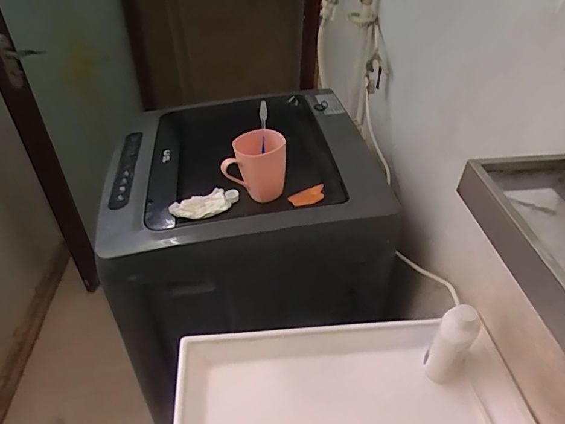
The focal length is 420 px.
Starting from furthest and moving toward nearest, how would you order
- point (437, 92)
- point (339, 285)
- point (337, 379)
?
point (437, 92), point (339, 285), point (337, 379)

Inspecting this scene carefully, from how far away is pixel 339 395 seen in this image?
23.87 inches

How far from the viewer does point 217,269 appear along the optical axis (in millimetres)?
747

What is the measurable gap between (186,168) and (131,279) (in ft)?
1.194

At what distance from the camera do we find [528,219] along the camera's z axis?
389mm

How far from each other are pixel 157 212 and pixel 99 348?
1064mm

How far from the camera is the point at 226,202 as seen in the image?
79.1 cm

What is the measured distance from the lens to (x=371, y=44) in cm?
118.9

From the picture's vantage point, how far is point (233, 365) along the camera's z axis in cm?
61.4

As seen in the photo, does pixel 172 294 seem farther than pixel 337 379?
Yes

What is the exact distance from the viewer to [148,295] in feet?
2.406

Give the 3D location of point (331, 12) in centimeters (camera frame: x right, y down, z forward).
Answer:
(13.7, -56.2, 117.7)

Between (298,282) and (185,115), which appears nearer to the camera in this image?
(298,282)

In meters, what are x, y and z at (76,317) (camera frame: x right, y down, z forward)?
(-0.844, 0.431, 1.705)

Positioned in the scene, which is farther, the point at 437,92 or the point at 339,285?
the point at 437,92

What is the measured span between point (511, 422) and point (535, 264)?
318 mm

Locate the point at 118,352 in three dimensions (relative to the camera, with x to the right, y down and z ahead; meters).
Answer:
(-0.611, 0.523, 1.554)

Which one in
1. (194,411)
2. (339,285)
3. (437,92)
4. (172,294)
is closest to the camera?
(194,411)

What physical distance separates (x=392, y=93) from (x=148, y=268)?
755 mm

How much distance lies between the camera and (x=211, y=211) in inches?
30.76

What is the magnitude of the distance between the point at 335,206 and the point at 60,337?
1.401 m

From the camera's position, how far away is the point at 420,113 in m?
1.079

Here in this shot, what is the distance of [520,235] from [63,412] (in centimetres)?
154.8
